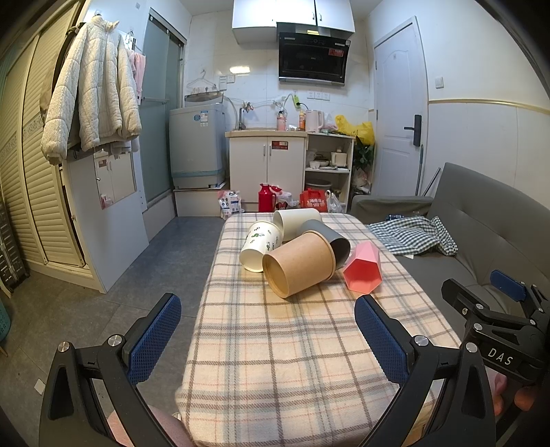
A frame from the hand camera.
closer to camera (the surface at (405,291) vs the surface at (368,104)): the surface at (405,291)
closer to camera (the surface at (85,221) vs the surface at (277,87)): the surface at (85,221)
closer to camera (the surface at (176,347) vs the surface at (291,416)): the surface at (291,416)
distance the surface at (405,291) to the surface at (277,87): 91.6 in
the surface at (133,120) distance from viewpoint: 30.6 in
